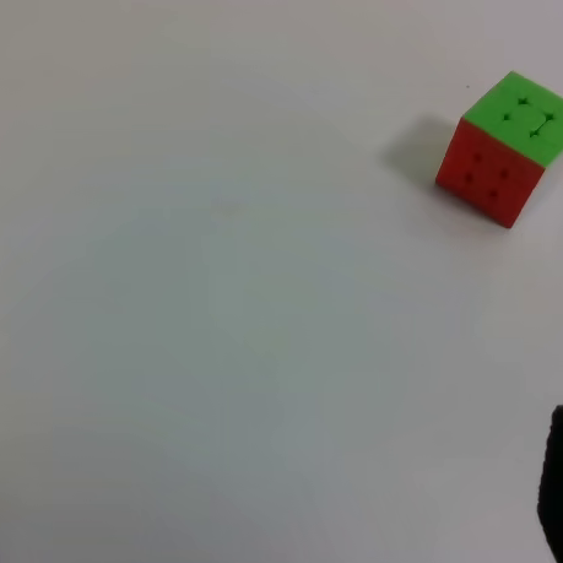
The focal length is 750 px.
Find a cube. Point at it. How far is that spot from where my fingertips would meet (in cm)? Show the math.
Where the fingertips would meet: pixel (236, 469), depth ≈ 12.0 cm
Cube: pixel (513, 134), depth ≈ 40.4 cm
Forward = object depth − fingertip depth = 40.4 − 12.0 = 28.4 cm
Right of the fingertips ≈ 15.7 cm
Down from the fingertips ≈ -11.4 cm
Distance = √(forward² + right² + down²) = √(28.4² + 15.7² + (-11.4)²) = 34.4 cm
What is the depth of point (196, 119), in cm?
49.1
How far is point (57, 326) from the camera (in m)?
0.404
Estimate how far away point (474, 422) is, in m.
0.378
